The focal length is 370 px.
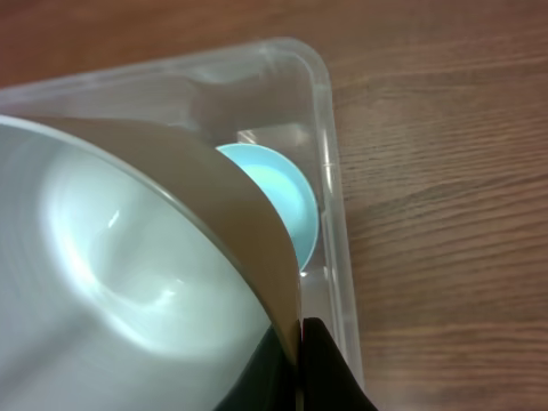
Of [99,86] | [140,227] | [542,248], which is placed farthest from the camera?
[542,248]

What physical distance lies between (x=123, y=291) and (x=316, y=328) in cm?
7.9

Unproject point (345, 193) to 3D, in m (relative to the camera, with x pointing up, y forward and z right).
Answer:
(0.011, 0.324, 0.063)

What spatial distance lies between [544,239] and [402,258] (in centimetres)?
11.6

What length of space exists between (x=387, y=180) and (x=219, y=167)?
242 mm

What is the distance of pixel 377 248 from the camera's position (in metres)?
0.318

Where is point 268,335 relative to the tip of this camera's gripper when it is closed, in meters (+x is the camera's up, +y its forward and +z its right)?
(0.006, -0.013, -0.006)

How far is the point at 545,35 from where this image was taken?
11.59 inches

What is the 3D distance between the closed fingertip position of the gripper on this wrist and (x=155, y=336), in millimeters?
66

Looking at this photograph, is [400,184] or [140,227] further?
[400,184]

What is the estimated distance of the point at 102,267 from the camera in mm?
130

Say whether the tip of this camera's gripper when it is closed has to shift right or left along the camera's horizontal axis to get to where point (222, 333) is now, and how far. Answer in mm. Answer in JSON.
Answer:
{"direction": "left", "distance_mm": 23}

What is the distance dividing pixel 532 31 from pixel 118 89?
0.327m

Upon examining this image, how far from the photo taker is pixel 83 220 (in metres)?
0.123

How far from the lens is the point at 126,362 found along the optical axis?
0.466 ft

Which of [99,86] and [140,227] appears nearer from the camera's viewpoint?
[140,227]

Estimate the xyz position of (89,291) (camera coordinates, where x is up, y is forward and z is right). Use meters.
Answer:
(-0.030, 0.134, -0.065)

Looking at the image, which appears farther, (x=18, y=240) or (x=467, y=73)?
(x=467, y=73)

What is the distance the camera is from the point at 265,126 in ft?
1.101

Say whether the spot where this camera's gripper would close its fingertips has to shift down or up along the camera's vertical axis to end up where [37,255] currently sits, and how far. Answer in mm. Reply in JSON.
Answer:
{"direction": "up", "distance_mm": 18}

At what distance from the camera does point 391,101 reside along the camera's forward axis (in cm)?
31.7

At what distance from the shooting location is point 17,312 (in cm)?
13.3

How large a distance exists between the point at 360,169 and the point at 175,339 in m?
0.230

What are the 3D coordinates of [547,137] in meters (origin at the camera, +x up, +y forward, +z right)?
(0.056, 0.293, 0.227)

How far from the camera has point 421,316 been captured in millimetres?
310

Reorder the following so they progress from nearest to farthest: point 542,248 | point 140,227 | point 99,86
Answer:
point 140,227 < point 99,86 < point 542,248

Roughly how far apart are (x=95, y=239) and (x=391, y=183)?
252 mm
